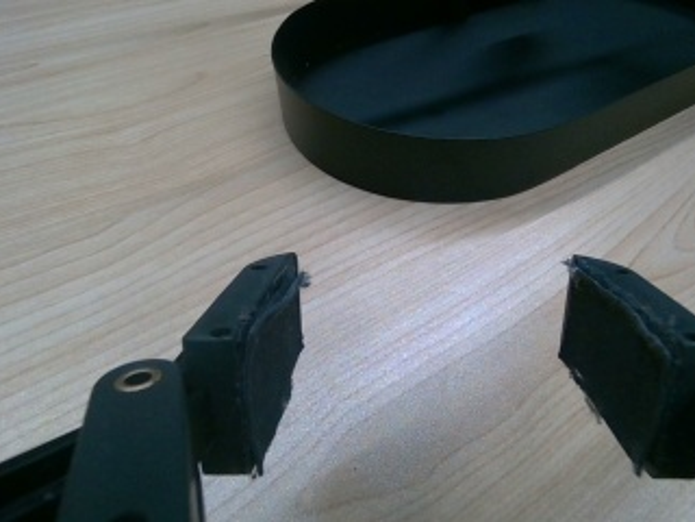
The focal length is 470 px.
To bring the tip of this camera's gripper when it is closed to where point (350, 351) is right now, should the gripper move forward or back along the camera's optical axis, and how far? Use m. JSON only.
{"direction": "forward", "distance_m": 0.035}

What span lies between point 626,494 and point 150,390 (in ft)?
0.383

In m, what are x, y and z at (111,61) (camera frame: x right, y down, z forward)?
(-0.132, -0.112, 0.277)

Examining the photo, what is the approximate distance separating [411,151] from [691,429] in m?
0.129

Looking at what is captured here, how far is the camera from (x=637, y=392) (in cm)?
7.1

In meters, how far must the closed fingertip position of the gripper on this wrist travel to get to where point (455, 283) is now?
0.053

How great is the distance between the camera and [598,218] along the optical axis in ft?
0.587

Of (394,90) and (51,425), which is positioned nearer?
(51,425)

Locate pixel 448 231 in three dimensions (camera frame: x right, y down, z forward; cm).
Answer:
(3.9, -1.1, 17.8)

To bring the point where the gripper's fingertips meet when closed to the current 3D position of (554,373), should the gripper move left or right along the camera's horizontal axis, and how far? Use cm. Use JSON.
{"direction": "right", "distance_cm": 4.3}

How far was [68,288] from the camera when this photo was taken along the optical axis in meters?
0.169

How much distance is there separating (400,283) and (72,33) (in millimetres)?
276

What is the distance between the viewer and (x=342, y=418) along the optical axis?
0.133m

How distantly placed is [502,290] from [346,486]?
0.266ft

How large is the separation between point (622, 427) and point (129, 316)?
14.5 cm

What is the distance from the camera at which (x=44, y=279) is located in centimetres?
17.3

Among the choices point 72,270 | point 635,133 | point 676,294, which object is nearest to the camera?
point 676,294

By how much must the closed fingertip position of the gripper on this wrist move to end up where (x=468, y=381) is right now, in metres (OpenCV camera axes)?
(0.016, 0.028, 0.025)

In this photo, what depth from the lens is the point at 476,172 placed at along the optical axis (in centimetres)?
17.7

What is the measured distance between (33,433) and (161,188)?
10.2 cm

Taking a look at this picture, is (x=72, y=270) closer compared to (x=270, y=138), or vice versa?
(x=72, y=270)

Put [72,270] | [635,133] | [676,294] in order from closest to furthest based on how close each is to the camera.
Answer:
[676,294], [72,270], [635,133]

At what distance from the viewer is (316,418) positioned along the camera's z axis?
5.25 inches

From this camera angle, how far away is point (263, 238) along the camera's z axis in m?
0.181

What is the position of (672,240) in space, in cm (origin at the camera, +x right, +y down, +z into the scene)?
(12.4, -0.8, 16.9)

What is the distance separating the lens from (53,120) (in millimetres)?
239

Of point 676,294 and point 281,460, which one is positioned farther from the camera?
point 676,294
